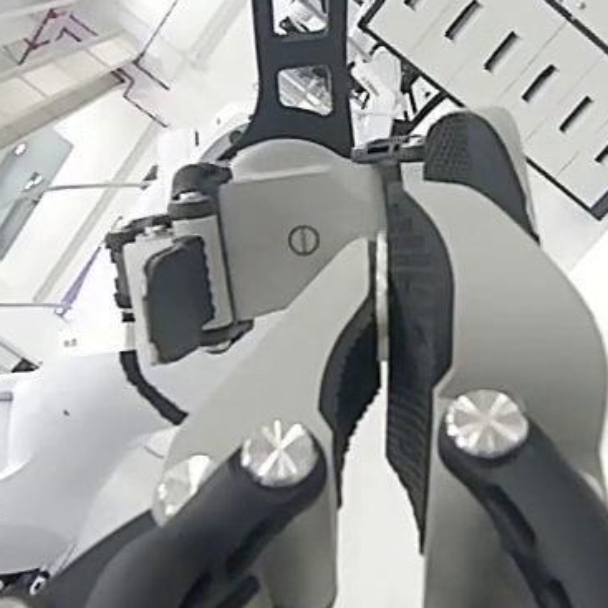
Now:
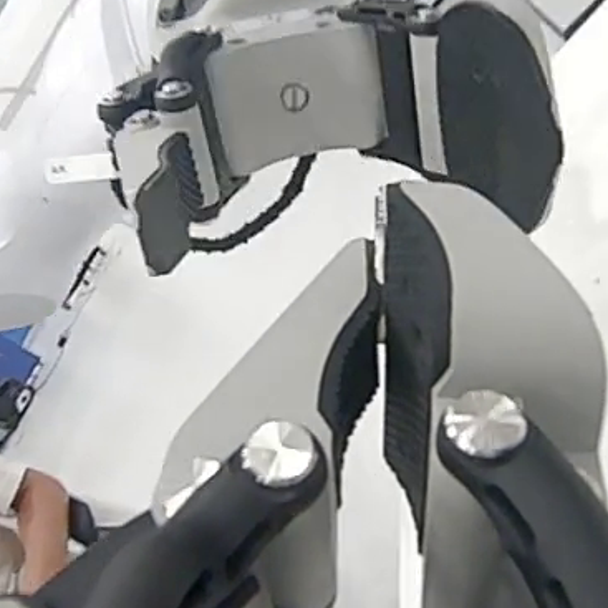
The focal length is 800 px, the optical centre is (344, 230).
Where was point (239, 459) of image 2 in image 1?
on the gripper
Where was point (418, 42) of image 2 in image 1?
moved
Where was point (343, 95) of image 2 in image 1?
moved
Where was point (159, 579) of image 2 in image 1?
on the gripper
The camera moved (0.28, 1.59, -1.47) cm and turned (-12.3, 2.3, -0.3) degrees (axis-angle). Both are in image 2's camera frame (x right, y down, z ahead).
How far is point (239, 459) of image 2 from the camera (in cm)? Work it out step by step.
In image 1: it moves with the camera, so can't triangulate
Estimated depth ≈ 8.8 cm
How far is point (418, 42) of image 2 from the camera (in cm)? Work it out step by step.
In image 1: it moved, so can't triangulate
Estimated depth ≈ 21.9 cm
